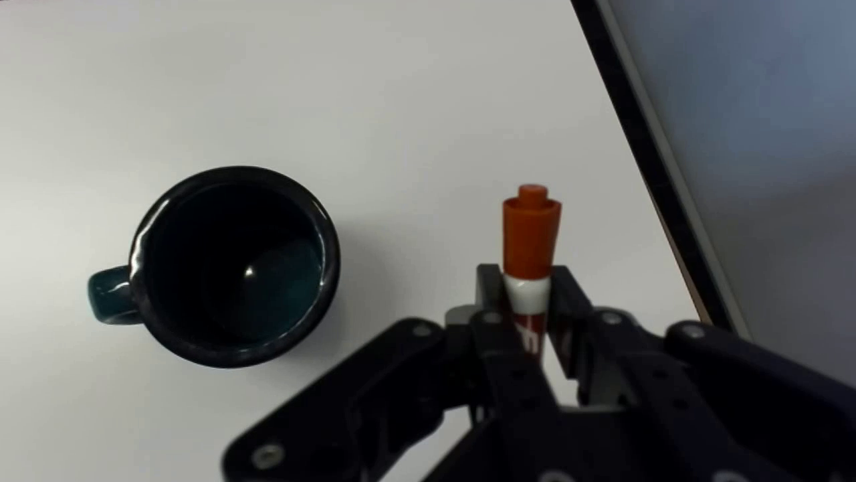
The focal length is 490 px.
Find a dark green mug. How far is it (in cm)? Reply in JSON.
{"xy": [271, 287], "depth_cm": 33.4}
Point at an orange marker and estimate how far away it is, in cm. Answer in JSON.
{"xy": [532, 241], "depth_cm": 14.8}
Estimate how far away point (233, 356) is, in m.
0.242
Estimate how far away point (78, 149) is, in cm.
33.5
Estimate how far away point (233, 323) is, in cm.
32.2
